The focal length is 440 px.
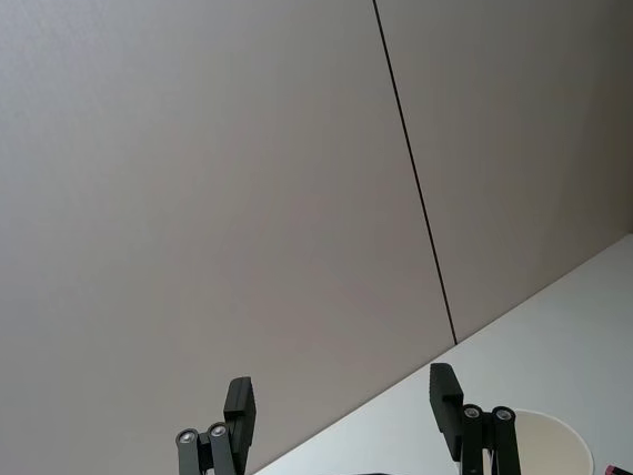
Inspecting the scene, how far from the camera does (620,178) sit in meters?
0.722

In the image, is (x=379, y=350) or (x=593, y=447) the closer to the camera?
(x=593, y=447)

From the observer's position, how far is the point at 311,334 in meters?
0.512

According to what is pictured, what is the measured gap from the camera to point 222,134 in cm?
44.1

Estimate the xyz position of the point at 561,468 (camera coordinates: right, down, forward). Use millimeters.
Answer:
(172, 162, 299)

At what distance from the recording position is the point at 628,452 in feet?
1.284

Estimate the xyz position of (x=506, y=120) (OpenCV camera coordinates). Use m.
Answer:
(0.263, -0.162, 0.599)

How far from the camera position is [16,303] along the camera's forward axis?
0.383 m

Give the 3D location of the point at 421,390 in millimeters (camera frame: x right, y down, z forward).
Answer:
(131, 191, 541)

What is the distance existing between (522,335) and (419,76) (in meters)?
0.367

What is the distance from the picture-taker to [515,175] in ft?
2.029

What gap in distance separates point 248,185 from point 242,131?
5.5 cm

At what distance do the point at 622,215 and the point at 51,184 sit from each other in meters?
0.839

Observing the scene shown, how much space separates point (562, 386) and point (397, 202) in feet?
0.925

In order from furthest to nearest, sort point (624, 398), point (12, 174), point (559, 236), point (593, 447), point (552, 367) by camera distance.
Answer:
point (559, 236) > point (552, 367) > point (624, 398) > point (593, 447) > point (12, 174)

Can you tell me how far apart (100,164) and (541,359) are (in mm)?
539

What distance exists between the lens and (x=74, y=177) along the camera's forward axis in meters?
0.391

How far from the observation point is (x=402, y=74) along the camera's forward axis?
1.707ft

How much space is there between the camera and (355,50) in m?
0.491

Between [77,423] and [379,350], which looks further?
[379,350]

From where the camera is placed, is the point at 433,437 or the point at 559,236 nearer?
the point at 433,437

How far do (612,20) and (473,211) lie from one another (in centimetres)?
38.9

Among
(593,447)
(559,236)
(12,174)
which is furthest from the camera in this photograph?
(559,236)
